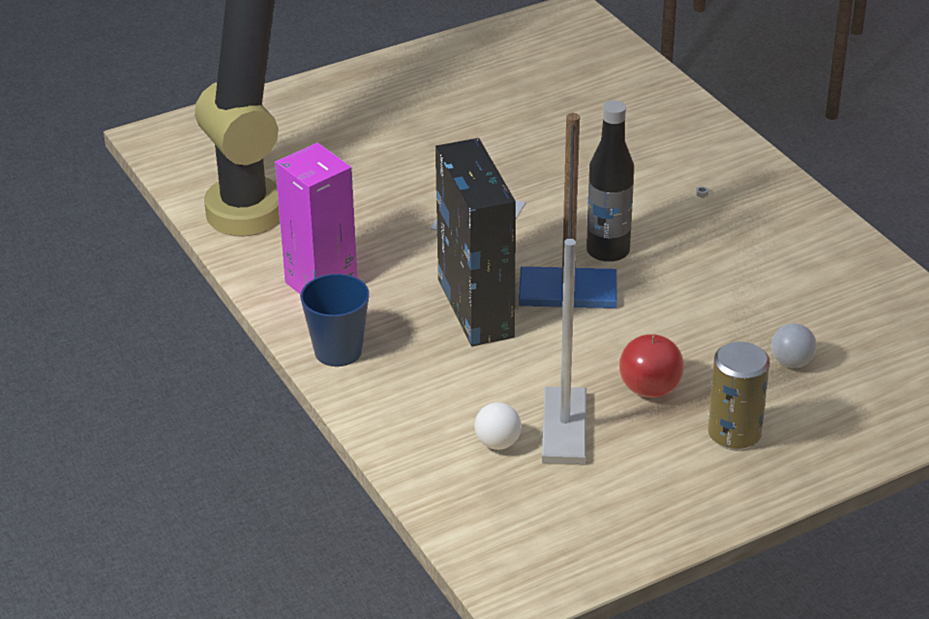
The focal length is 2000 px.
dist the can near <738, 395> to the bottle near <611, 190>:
0.4 m
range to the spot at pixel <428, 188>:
2.9 m
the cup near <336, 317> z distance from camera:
2.5 m
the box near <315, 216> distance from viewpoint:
2.6 m
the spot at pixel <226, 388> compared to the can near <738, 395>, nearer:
the can near <738, 395>
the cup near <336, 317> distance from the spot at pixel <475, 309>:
0.2 m
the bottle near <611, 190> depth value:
2.7 m
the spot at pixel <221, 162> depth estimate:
2.7 m
